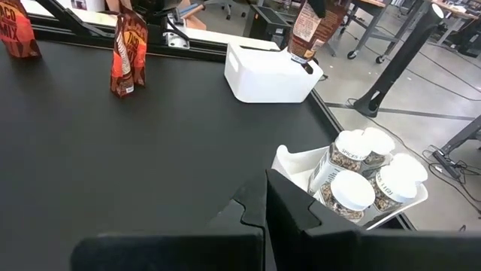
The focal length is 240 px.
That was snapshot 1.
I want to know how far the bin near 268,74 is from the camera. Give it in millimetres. Approximately 482 mm.
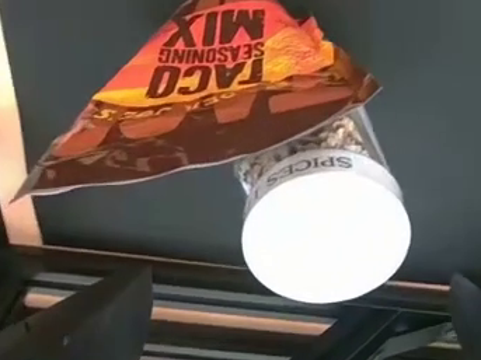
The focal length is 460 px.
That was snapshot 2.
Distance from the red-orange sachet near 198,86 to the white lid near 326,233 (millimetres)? Approximately 58 mm.
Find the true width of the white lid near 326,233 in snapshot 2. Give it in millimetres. Approximately 46 mm.
